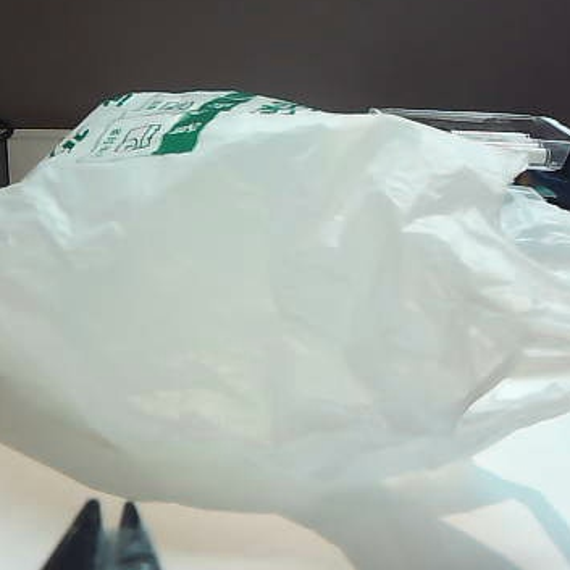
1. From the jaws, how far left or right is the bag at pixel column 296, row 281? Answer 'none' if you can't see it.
57 millimeters right to line up with the bag at pixel column 296, row 281.
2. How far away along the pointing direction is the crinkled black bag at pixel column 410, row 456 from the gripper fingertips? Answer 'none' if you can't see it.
none
